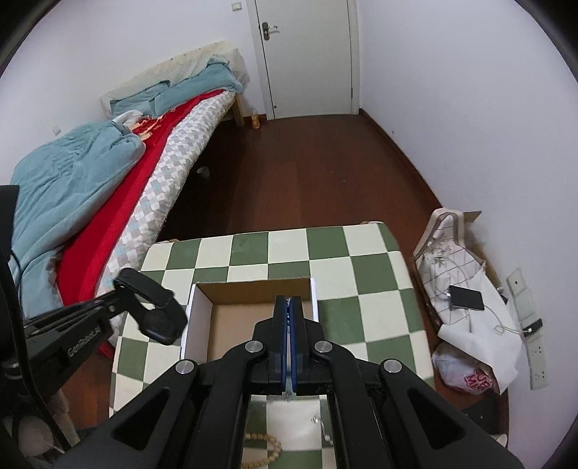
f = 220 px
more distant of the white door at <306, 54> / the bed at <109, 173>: white door
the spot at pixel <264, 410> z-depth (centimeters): 25.7
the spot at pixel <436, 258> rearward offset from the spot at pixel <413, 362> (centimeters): 36.1
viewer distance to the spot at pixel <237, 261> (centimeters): 42.6
